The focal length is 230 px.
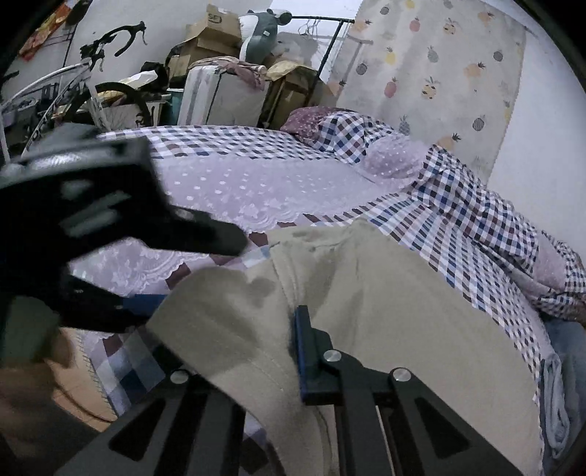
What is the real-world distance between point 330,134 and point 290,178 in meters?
0.495

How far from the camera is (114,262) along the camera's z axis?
0.174 m

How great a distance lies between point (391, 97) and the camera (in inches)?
40.44

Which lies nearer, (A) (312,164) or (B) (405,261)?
(B) (405,261)

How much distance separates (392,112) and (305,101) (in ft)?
1.810

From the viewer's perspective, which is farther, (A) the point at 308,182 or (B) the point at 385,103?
(B) the point at 385,103

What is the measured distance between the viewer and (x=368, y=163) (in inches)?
30.65

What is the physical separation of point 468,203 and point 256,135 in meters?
0.810

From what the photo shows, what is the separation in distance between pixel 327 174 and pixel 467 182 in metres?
0.588

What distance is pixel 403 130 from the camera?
108.0 cm

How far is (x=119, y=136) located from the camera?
1.148 feet

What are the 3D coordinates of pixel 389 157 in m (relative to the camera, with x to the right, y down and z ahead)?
(0.382, -0.367, 0.737)

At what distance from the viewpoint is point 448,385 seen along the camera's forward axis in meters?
0.147

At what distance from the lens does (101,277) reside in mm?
159

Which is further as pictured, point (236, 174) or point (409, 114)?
point (409, 114)

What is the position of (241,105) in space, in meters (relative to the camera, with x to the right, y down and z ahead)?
(-0.255, -0.808, 1.012)

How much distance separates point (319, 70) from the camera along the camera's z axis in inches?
42.00
